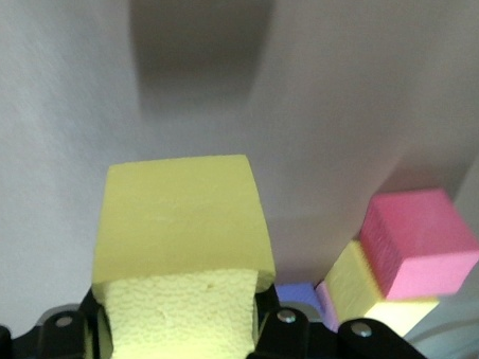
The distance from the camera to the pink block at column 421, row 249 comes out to 29.3 cm.
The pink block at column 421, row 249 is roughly 8.4 cm across.
